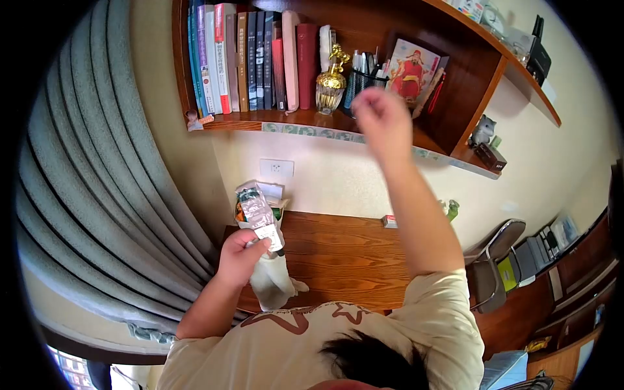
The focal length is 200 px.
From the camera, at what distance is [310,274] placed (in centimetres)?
75.4

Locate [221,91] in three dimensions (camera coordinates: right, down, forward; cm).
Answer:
(-19.2, -22.4, 29.9)

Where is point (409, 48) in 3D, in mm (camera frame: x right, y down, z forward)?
(211, -384, 329)

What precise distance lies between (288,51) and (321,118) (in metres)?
0.160

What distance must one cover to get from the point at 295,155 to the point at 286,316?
50.4 centimetres

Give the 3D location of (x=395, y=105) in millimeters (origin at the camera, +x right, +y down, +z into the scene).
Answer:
(102, -141, 234)

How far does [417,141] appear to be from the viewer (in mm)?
491

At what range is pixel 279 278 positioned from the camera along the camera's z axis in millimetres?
379

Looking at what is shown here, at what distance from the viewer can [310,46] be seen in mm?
285

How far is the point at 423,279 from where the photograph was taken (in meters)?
0.287

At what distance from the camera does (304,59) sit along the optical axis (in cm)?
29.4

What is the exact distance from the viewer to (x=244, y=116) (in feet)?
1.176

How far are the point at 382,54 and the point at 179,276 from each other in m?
0.792

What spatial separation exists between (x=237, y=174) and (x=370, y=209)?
0.583 metres

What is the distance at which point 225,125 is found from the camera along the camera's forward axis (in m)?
0.332

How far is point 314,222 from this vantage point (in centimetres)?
90.8

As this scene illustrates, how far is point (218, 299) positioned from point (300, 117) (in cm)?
38.4

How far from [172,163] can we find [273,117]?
15.93 inches
